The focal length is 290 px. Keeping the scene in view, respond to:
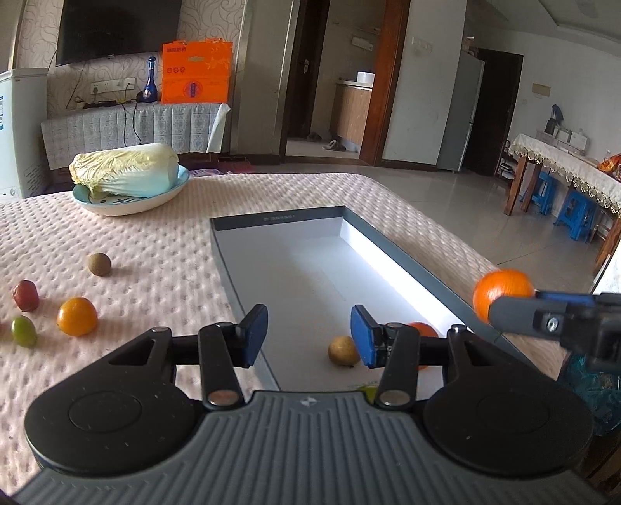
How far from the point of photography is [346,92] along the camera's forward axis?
310.3 cm

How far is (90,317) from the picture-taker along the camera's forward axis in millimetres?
179

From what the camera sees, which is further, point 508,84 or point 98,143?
point 508,84

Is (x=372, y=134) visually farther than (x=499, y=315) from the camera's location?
Yes

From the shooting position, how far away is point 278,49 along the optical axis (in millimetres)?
1766

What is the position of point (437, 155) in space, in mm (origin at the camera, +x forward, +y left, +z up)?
(2933, -1440, 986)

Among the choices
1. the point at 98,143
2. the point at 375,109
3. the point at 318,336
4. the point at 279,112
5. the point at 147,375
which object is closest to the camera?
the point at 147,375

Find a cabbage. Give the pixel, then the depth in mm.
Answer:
(124, 169), 353 mm

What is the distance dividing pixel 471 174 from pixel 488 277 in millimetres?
4069

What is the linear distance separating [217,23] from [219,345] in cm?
221.2

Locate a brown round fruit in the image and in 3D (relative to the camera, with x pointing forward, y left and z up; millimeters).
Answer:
[99,264], at (238, 215, -21)

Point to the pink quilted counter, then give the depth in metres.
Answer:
(155,241), 0.317 metres

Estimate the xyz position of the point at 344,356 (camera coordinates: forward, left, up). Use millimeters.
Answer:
(194, -25, -80)

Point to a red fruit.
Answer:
(25, 296)

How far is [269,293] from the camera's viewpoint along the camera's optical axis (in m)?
0.265

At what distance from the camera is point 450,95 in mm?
2539

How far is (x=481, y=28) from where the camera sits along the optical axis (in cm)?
303.3

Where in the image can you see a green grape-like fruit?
[24,331]

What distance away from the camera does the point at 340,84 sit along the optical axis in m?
3.194

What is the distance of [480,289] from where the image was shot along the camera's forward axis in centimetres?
13.9

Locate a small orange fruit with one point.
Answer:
[77, 316]

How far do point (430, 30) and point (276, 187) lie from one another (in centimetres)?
276.7

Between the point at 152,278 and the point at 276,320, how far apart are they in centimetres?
13.4
